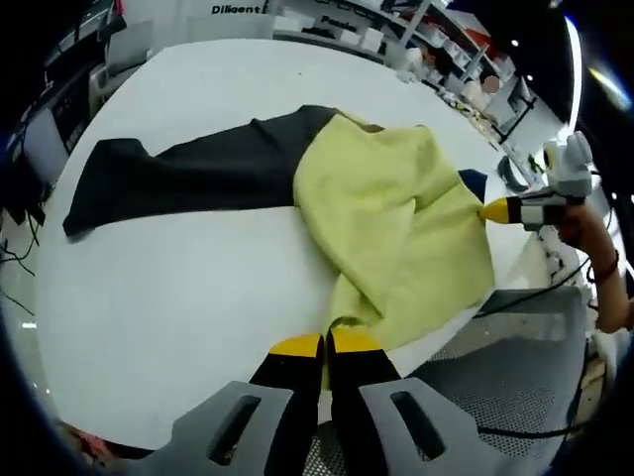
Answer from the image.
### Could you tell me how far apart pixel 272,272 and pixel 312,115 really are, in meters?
0.243 m

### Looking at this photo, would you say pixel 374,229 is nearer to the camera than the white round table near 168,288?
No

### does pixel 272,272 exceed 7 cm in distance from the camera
Yes

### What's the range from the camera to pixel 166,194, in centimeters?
15.8 cm

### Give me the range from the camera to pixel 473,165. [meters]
0.471 m

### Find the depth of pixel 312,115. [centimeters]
28.0 cm

